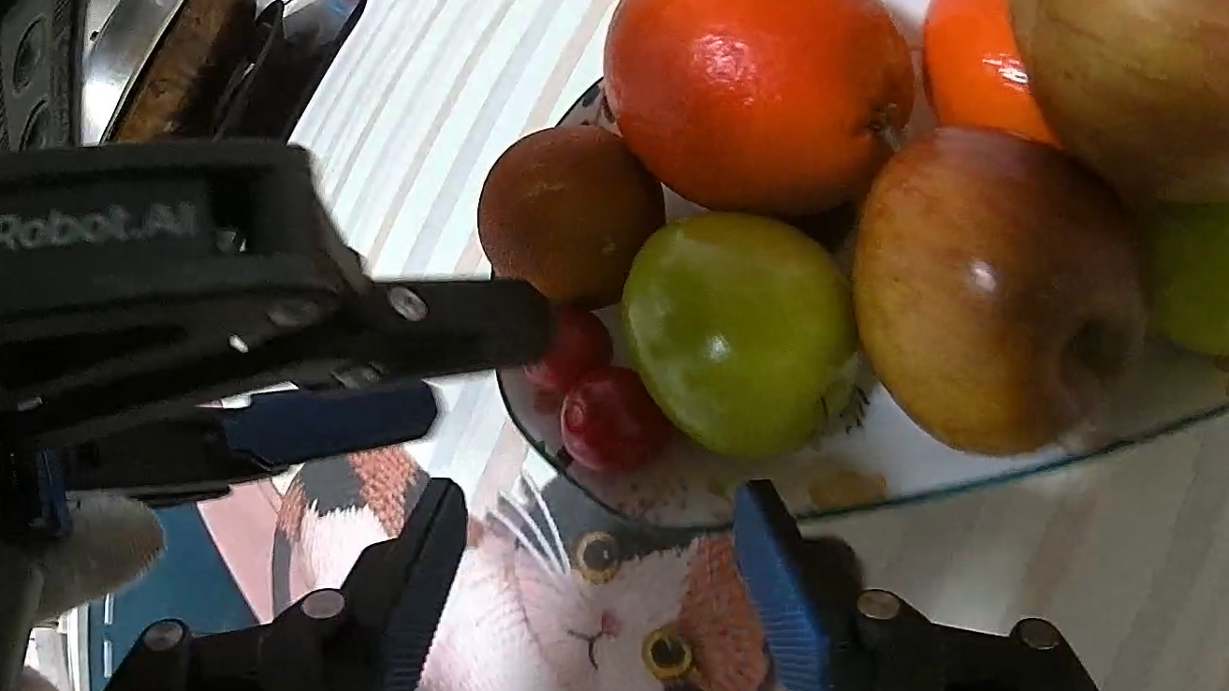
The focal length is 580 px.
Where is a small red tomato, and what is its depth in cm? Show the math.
Location: (614, 427)
Endpoints: (581, 380), (639, 467)
Apparent size = √((639 − 581)² + (467 − 380)²) = 105 px
True size ≈ 2.6 cm
Depth = focal length × true size / apparent size = 580 × 2.6 / 105 = 14.4 cm
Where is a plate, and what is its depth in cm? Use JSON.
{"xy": [874, 457], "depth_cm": 12.5}
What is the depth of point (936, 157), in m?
0.085
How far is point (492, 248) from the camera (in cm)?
15.4
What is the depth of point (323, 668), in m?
0.061
